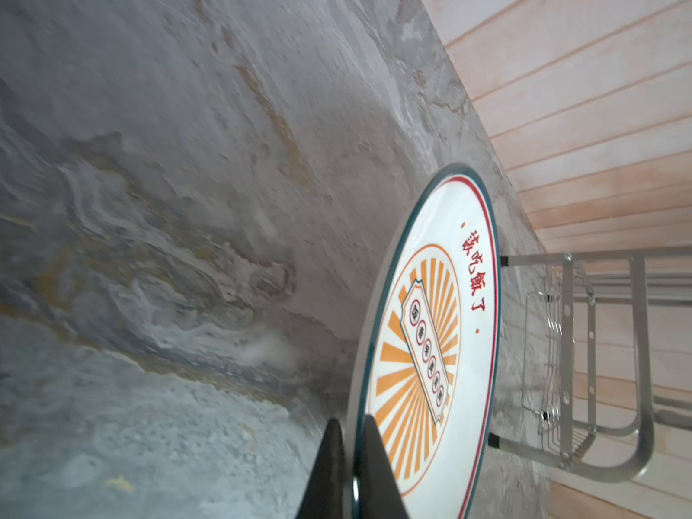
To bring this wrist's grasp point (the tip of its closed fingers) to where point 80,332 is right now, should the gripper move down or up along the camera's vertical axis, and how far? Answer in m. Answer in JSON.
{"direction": "up", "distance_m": 0.029}

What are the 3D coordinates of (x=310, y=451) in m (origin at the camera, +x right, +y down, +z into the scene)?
(-0.021, 0.107, 0.171)

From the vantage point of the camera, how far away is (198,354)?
132 mm

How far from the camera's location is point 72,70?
108 millimetres

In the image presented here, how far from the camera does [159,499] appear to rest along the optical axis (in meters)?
0.118

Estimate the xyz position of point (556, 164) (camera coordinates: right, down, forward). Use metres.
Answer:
(0.318, -0.133, 0.434)

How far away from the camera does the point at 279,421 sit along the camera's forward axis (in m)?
0.158

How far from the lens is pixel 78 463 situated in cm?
10.3

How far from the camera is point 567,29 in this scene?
28.5cm

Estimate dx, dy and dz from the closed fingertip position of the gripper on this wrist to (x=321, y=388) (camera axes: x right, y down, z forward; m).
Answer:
(-0.017, 0.022, 0.087)

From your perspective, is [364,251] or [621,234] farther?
[621,234]

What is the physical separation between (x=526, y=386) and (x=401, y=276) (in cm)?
50.5

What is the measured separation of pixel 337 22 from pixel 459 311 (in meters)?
0.204

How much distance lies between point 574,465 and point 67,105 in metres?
0.480

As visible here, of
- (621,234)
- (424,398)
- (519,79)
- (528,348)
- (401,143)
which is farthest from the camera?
(621,234)

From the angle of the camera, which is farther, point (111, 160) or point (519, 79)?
point (519, 79)

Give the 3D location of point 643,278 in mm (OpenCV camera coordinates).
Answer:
(322, 20, 305)

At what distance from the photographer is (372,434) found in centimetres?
8.2

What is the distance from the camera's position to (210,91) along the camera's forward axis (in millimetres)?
140

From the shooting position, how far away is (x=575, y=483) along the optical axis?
0.633 m

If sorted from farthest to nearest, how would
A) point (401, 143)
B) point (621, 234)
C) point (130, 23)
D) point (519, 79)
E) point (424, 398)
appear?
point (621, 234), point (519, 79), point (401, 143), point (424, 398), point (130, 23)

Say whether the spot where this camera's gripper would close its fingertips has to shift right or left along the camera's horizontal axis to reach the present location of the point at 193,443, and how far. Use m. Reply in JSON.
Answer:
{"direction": "left", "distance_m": 0.069}

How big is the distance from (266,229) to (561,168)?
47.7cm

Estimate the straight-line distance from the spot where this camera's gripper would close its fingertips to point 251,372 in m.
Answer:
0.075

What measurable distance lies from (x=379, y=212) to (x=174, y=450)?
180 millimetres

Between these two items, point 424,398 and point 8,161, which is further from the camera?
point 424,398

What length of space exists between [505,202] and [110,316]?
0.490 metres
